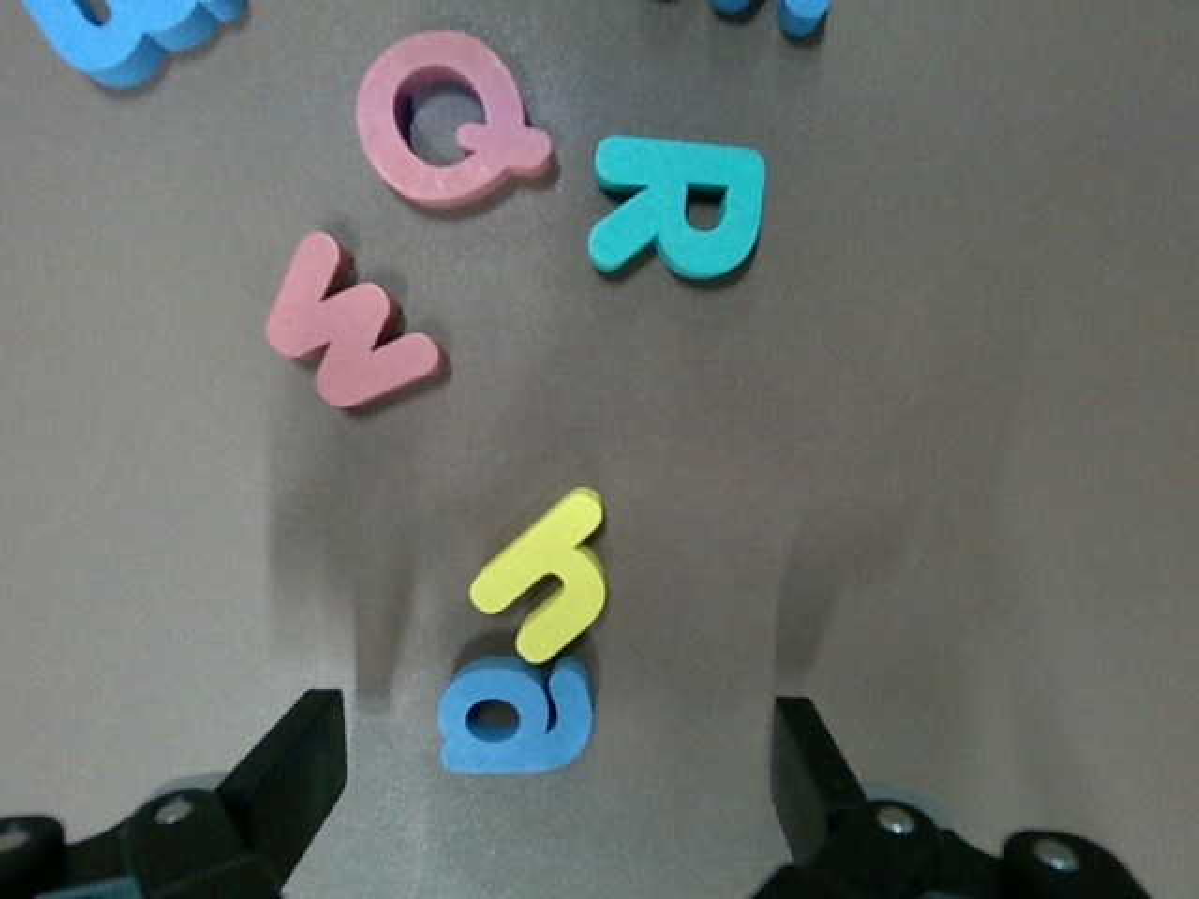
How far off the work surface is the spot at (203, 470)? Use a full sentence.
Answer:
Measured up from the work surface, the spot at (203, 470) is at 0mm.
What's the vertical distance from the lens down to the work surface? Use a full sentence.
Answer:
The lens's height over the work surface is 156mm.
